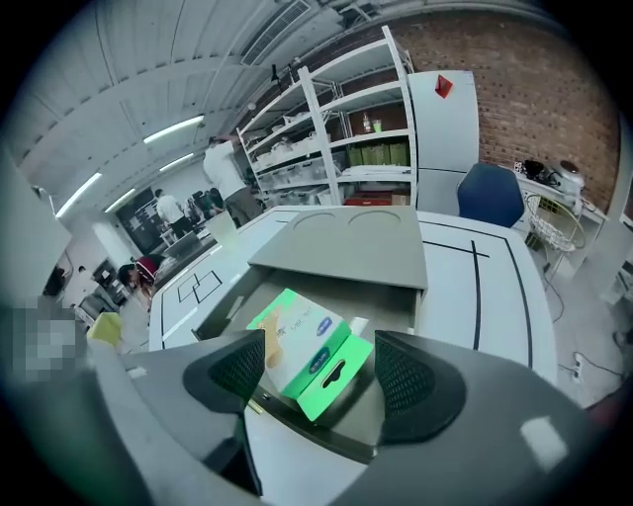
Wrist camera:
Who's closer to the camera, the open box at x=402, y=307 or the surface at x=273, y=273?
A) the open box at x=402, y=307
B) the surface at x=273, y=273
A

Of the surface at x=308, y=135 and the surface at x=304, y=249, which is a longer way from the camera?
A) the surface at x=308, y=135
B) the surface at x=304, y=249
A

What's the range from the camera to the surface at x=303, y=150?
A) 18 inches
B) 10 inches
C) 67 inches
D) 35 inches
C

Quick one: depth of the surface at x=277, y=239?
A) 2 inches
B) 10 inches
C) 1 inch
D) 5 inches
B

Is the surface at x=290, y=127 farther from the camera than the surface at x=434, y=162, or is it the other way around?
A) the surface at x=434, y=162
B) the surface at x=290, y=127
B

